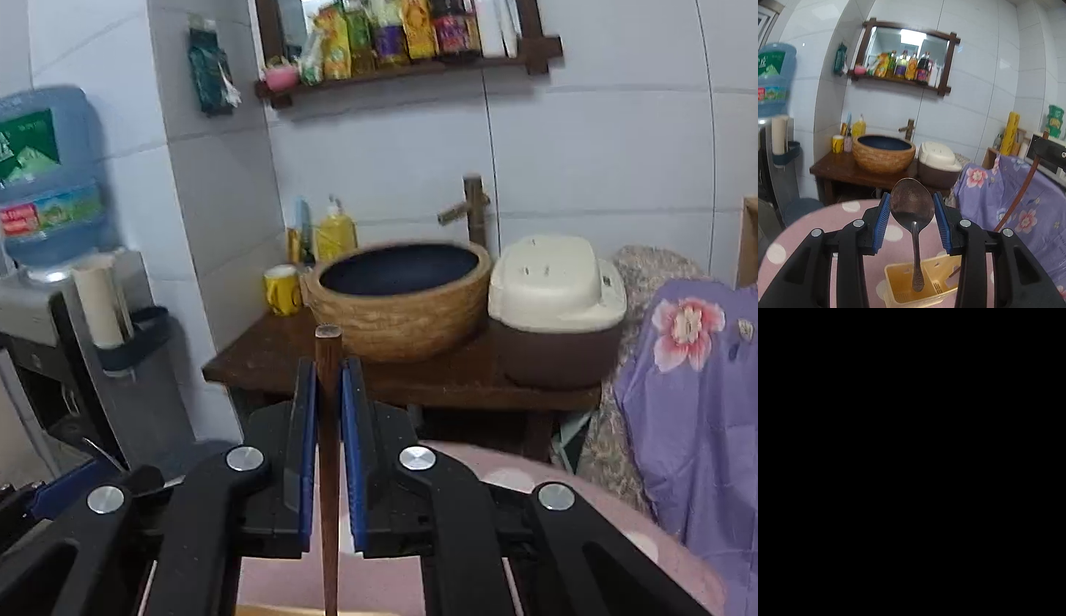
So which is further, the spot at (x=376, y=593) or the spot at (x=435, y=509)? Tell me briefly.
It's the spot at (x=376, y=593).
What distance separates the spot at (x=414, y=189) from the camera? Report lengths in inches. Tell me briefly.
Its depth is about 43.6 inches.
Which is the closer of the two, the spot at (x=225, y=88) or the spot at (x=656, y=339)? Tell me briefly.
Should be the spot at (x=656, y=339).
